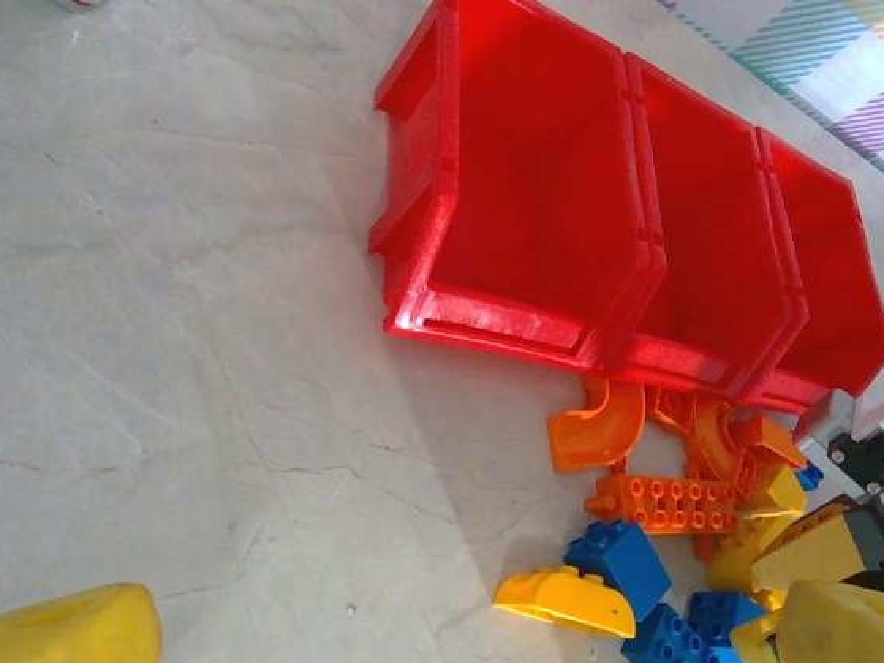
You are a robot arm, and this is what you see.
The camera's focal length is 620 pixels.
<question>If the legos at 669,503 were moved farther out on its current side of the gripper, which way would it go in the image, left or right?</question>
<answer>right</answer>
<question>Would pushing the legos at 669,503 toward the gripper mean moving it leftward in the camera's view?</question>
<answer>yes</answer>
